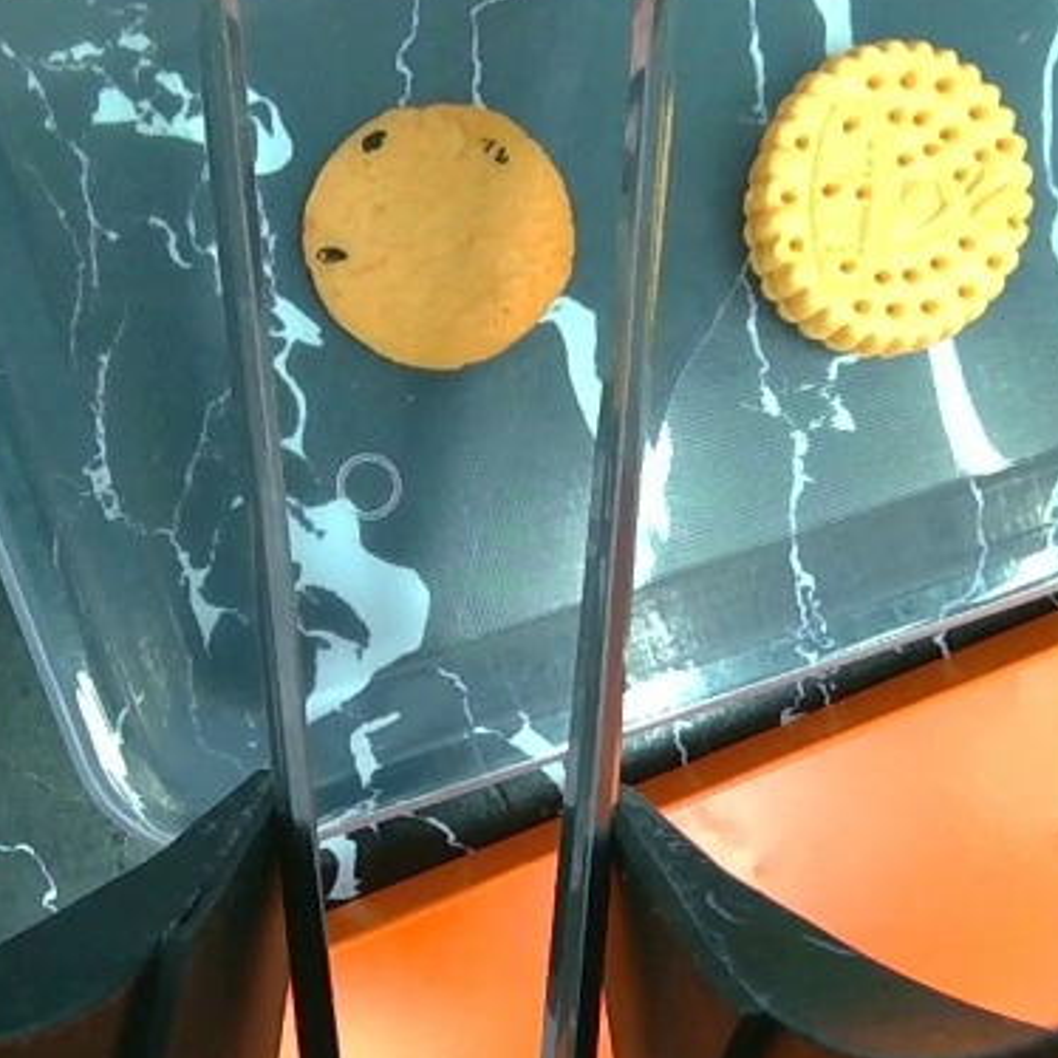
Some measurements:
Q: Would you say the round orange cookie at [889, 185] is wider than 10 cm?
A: no
